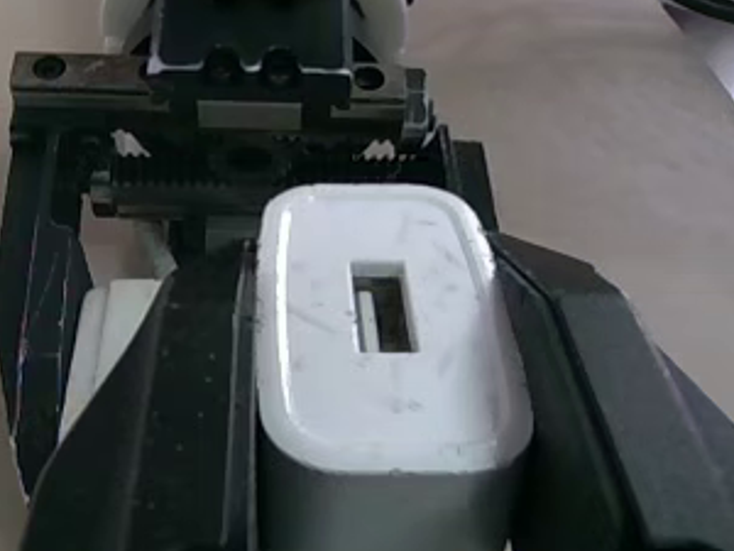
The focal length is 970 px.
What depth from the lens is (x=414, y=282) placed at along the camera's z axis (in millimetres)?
90

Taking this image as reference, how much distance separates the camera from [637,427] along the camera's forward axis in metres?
0.070

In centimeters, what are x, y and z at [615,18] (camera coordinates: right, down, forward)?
(8.2, -8.5, 32.3)

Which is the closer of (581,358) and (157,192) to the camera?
(581,358)

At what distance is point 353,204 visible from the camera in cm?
9.9

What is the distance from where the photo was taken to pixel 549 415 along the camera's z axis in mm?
76

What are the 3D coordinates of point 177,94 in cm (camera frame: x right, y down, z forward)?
(-3.4, -3.3, 17.0)

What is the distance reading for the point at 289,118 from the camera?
0.579 ft

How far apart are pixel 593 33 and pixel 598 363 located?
10.27 inches

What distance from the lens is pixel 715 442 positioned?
0.070m

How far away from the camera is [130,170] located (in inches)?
7.10

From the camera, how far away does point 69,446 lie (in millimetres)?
67

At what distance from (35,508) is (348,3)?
5.51 inches

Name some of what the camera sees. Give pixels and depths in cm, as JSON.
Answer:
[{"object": "charger", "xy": [387, 415], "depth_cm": 7.7}]

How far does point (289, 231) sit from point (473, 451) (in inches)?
1.17

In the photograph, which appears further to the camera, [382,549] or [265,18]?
[265,18]

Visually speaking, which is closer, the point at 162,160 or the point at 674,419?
the point at 674,419

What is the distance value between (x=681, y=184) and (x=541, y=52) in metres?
0.069
